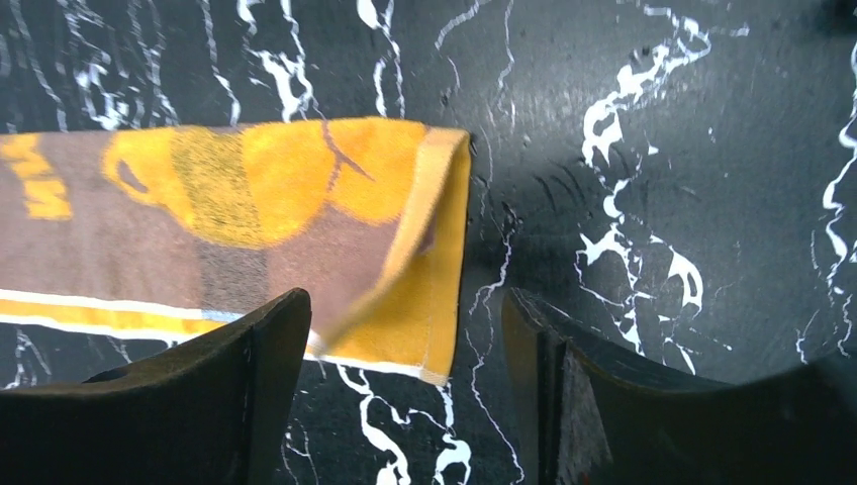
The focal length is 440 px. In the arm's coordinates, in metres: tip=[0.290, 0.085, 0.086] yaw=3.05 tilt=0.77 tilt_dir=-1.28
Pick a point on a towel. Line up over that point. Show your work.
Towel: pixel (168, 222)
Spot straight below the gripper: (458, 257)
Gap right in the image ~ -0.180 m
Gap up in the image ~ 0.011 m
Image right, in the arm's axes = (cos(yaw), sin(yaw)) = (cos(3.05), sin(3.05)) = (-0.996, 0.091)
Image up, in the arm's axes = (-sin(yaw), cos(yaw)) = (-0.091, -0.996)
Move = gap right * image right + gap up * image up = -0.180 * (-0.996, 0.091) + 0.011 * (-0.091, -0.996) = (0.178, -0.027) m
New position = tip + move = (0.290, 0.085) + (0.178, -0.027) = (0.468, 0.058) m
Distance to move = sqrt(0.178**2 + (-0.027)**2) = 0.180 m
Lined up before the move (within 0.02 m)? 0.180 >= 0.02, so no
